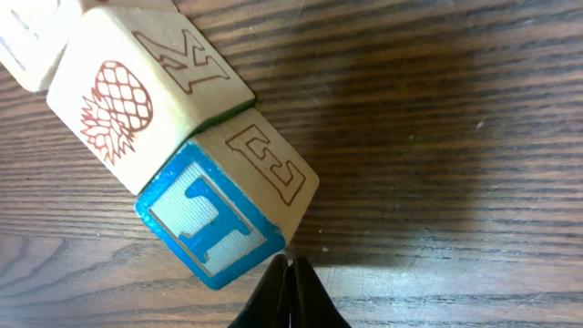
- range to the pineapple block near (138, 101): 6 cm.
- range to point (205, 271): 8 cm.
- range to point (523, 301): 8 cm.
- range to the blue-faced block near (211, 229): 7 cm.
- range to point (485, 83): 7 cm.
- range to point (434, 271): 9 cm.
